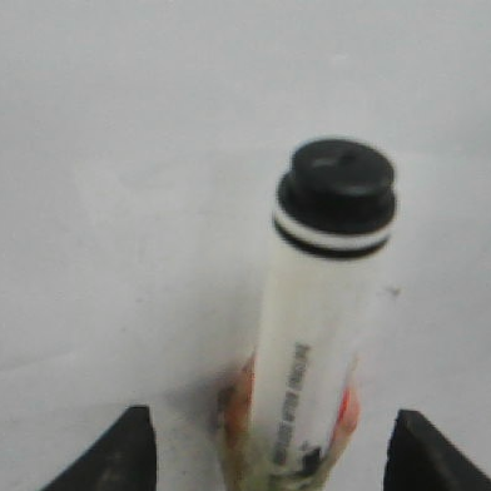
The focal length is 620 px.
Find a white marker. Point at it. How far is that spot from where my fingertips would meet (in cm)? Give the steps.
Where the fingertips would meet: pixel (274, 451), depth ≈ 11.6 cm
White marker: pixel (335, 209), depth ≈ 7.5 cm
Ahead = object depth - fingertip depth = 7.5 - 11.6 = -4.1 cm
Right of the fingertips ≈ 0.8 cm
Down from the fingertips ≈ -4.1 cm
Total distance = sqrt(ahead^2 + right^2 + down^2) = sqrt((-4.1)^2 + 0.8^2 + (-4.1)^2) = 5.9 cm
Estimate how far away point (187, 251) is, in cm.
10.2
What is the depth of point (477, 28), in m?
0.088
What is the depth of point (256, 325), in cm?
11.8
